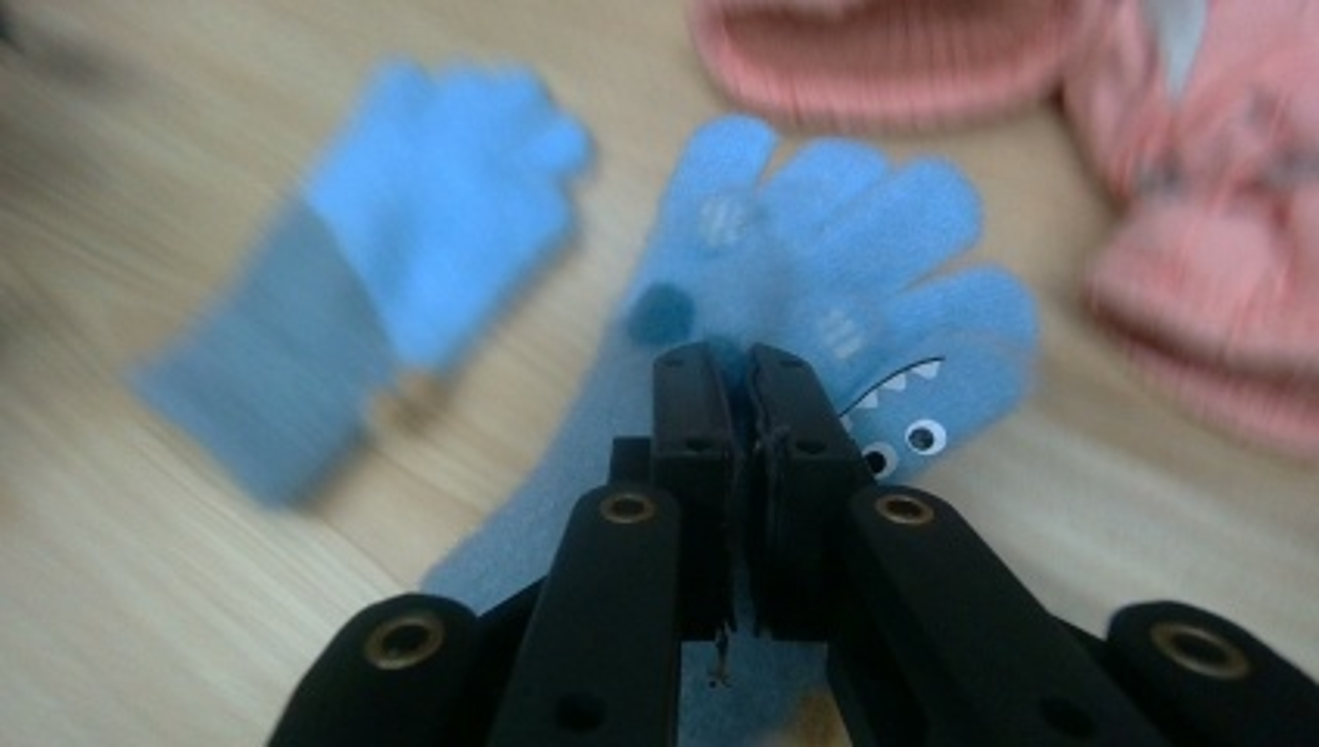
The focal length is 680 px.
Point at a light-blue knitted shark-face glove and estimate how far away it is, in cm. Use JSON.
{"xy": [424, 222], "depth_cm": 17.8}
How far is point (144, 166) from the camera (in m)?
0.208
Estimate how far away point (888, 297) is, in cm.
16.4
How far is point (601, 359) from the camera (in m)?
0.171
